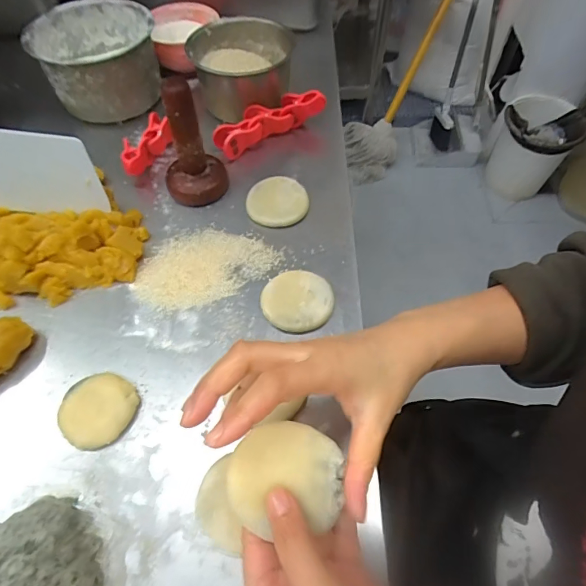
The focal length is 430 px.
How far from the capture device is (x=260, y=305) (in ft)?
1.354

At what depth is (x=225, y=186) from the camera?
488mm

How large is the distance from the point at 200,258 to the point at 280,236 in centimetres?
8.7

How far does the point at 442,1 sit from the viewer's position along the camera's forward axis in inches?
71.93

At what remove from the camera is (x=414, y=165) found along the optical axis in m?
1.623

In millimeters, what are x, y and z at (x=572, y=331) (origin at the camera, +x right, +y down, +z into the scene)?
(198, 27, 304)

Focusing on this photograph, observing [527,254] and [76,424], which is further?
[527,254]

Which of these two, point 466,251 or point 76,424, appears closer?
point 76,424

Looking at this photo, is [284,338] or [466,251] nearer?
[284,338]

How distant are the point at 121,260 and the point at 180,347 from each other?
0.111 metres

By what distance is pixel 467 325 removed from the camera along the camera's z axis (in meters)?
0.293

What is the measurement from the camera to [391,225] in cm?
159.4

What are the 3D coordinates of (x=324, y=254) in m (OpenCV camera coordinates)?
(0.033, -0.040, 0.446)

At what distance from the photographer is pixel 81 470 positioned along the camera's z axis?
13.21 inches

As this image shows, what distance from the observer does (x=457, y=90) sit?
170.2 cm

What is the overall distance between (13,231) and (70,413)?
0.190m

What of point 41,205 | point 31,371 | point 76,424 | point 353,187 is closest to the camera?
point 76,424

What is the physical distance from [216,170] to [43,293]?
22.1cm

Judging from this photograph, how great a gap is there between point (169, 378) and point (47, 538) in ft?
0.453

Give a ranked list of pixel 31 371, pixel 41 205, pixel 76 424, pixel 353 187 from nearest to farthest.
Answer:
pixel 76 424, pixel 31 371, pixel 41 205, pixel 353 187

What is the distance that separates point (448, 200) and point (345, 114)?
1.806 ft

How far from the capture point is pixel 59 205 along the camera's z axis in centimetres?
46.2

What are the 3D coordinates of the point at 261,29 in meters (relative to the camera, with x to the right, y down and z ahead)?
(-0.042, -0.350, 0.566)
